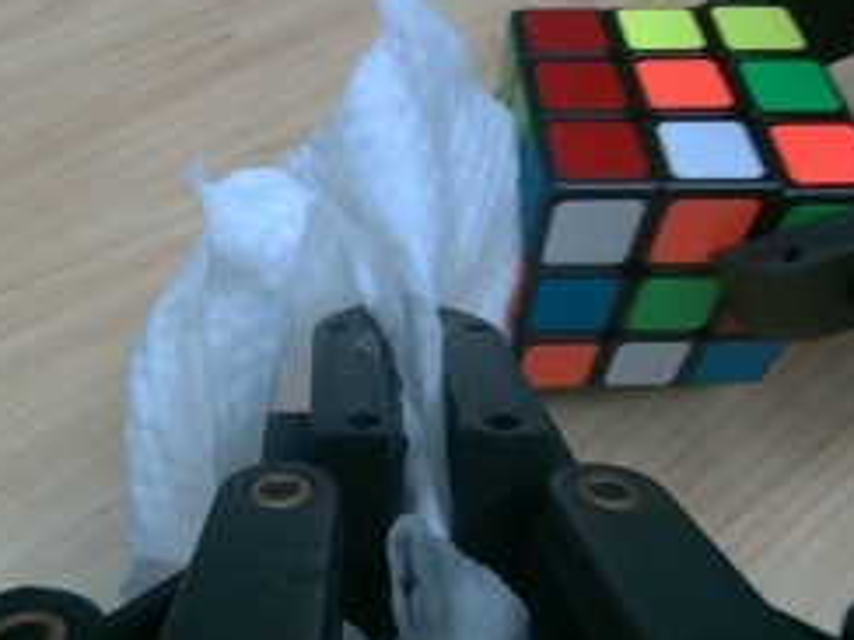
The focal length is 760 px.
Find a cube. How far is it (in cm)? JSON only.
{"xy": [698, 148], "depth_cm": 12.5}
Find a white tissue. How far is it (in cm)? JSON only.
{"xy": [372, 229], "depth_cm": 9.8}
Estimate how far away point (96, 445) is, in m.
0.18
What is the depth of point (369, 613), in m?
0.08
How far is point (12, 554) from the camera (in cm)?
16.7
